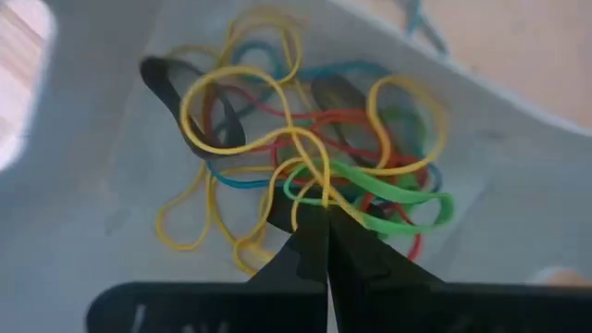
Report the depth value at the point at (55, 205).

Measured from the camera, the point at (55, 205) is 0.154 meters away.

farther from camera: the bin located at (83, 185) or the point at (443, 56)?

For the bin located at (83, 185) versus the point at (443, 56), the deeper object is the bin located at (83, 185).

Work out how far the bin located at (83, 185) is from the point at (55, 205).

Straight-line distance, the bin located at (83, 185) to the point at (55, 205): 0.016 meters.

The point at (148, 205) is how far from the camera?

From where the picture was taken, the point at (148, 205) is about 0.158 meters away.

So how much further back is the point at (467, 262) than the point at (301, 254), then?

Measured from the camera, the point at (467, 262) sits behind the point at (301, 254) by 0.082 meters.

